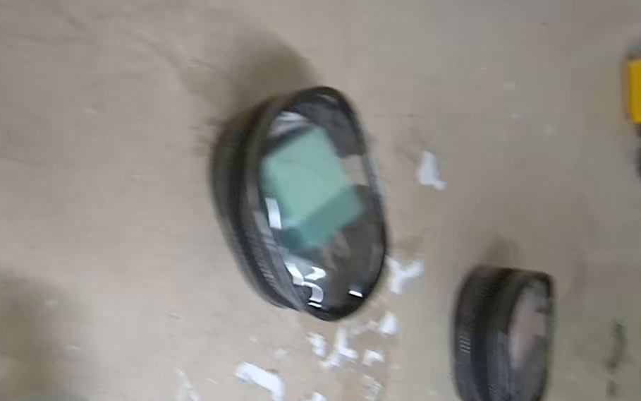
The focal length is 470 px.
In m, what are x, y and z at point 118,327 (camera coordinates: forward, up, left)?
(0.189, -0.051, 0.088)

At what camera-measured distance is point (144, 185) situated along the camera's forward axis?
0.201 m

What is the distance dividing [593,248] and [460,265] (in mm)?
224

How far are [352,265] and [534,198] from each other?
261 millimetres

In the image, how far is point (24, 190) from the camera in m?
0.164

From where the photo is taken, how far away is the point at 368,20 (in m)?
0.308

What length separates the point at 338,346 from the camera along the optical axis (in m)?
0.292

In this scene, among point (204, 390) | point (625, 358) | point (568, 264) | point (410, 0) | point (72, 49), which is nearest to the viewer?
point (72, 49)

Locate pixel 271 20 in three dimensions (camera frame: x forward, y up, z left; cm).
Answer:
(25.5, 8.3, 2.8)

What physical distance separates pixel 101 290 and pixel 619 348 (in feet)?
1.972

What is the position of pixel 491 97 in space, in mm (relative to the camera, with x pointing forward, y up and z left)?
(405, 65, -113)

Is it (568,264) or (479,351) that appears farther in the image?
(568,264)

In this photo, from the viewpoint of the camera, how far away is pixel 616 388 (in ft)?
2.009

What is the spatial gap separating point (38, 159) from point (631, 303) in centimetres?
64.6

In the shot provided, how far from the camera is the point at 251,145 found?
0.207 metres

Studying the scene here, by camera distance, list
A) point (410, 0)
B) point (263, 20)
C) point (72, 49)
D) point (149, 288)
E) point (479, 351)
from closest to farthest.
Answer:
point (72, 49), point (149, 288), point (263, 20), point (410, 0), point (479, 351)

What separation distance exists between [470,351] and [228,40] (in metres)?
0.261

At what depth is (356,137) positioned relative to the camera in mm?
246

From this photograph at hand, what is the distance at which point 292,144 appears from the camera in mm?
217

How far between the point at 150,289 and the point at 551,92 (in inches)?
15.12

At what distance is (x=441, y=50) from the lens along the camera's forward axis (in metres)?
0.361

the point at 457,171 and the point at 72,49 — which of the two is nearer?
the point at 72,49

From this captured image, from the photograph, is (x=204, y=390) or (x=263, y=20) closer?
(x=204, y=390)
